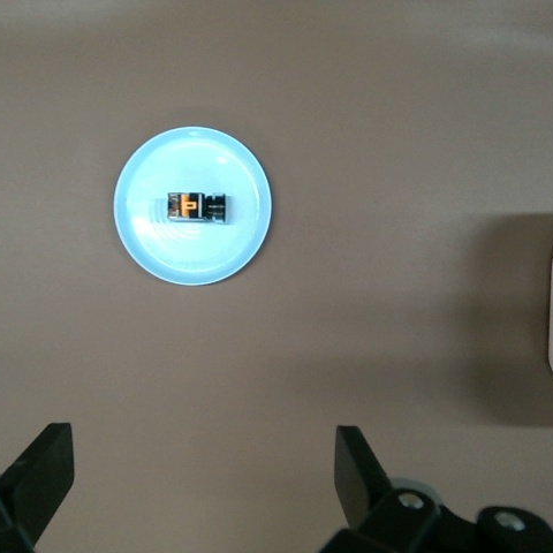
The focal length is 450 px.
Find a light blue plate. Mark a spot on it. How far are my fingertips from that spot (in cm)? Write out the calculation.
Where the fingertips would meet: pixel (203, 450), depth ≈ 16.4 cm
Light blue plate: pixel (188, 158), depth ≈ 53.7 cm
Forward = object depth − fingertip depth = 53.7 − 16.4 = 37.3 cm
Right of the fingertips ≈ -4.2 cm
Down from the fingertips ≈ -21.0 cm
Distance = √(forward² + right² + down²) = √(37.3² + (-4.2)² + (-21.0)²) = 43.0 cm
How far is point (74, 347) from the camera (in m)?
0.56
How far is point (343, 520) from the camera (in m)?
0.55
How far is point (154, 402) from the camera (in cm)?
55.5
